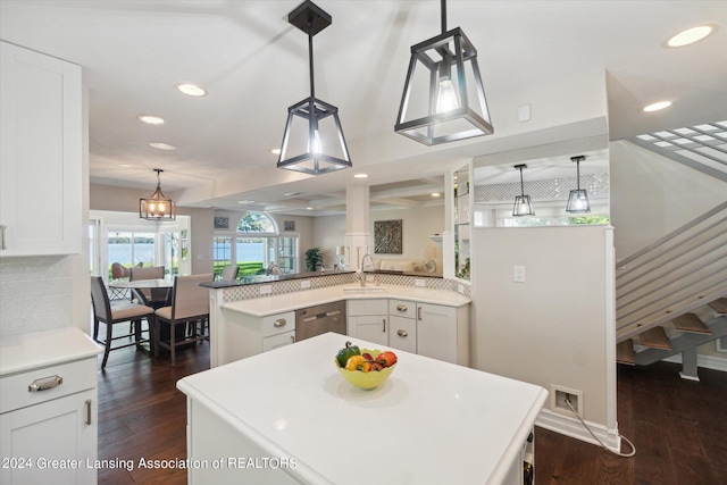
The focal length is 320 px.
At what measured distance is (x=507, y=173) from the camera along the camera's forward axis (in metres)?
2.57

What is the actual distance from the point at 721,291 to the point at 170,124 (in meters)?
5.10

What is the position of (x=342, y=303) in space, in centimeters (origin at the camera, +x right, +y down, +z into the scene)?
(-20, 60, 317)

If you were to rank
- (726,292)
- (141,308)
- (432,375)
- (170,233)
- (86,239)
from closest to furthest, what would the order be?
(432,375) → (86,239) → (726,292) → (141,308) → (170,233)

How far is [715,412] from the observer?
259 centimetres

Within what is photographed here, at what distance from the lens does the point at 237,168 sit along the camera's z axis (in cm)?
434

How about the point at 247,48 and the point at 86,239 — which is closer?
the point at 247,48

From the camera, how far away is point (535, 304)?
8.08 ft

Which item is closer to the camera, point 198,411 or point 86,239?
point 198,411

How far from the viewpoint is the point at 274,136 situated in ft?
10.1

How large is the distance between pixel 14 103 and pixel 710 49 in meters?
3.51

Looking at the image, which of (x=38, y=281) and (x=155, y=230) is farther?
(x=155, y=230)

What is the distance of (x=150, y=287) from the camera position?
4301mm

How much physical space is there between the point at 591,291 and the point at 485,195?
1021 mm

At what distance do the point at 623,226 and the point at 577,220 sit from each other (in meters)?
2.27

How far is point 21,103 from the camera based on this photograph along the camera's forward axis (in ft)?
5.30

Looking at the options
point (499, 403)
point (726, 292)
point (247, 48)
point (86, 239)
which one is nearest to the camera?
point (499, 403)

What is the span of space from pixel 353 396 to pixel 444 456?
1.32ft

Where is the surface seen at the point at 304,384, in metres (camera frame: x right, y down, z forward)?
(-0.23, 0.55, 1.27)

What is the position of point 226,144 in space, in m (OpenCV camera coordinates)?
(-1.39, -0.99, 3.30)

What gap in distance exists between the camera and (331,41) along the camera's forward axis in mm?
1597

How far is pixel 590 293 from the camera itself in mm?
2229

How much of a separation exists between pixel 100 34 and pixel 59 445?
1959 millimetres
